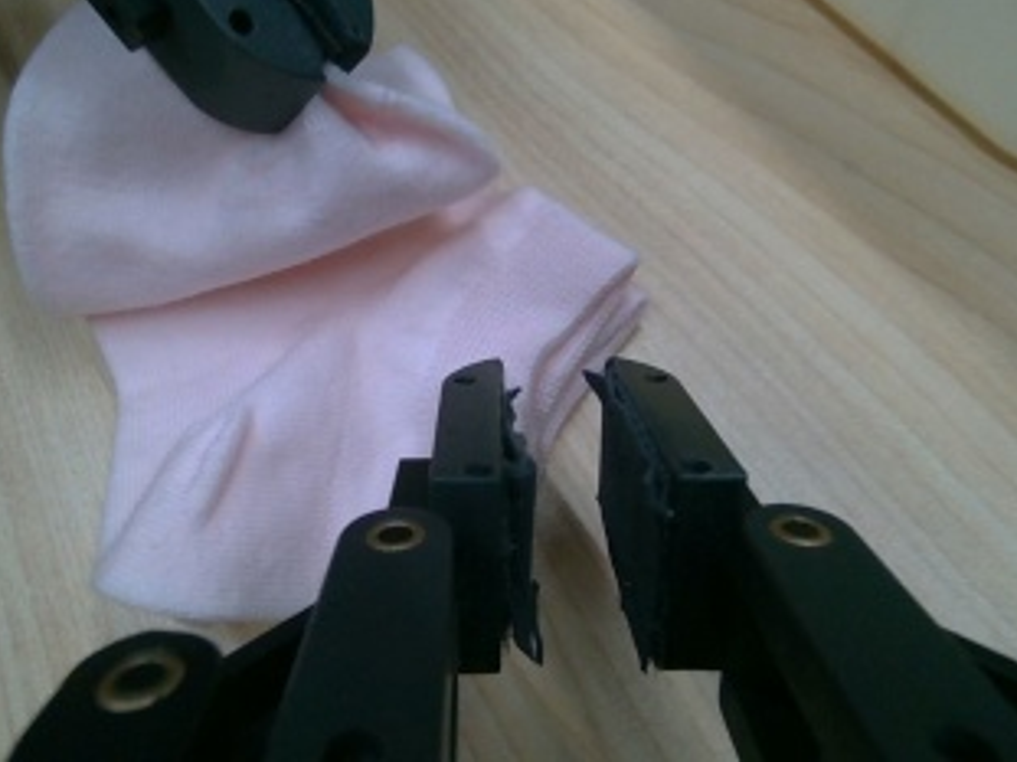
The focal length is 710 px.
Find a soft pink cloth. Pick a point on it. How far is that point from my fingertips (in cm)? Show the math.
Where the fingertips would meet: at (549, 410), depth ≈ 11.2 cm
Soft pink cloth: at (322, 243), depth ≈ 11.1 cm
Forward = object depth - fingertip depth = 11.1 - 11.2 = -0.1 cm
Right of the fingertips ≈ -3.5 cm
Down from the fingertips ≈ -2.6 cm
Straight-line distance = √(forward² + right² + down²) = √((-0.1)² + (-3.5)² + (-2.6)²) = 4.4 cm
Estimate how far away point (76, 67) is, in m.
0.107
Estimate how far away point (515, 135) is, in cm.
16.2
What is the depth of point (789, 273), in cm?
14.2
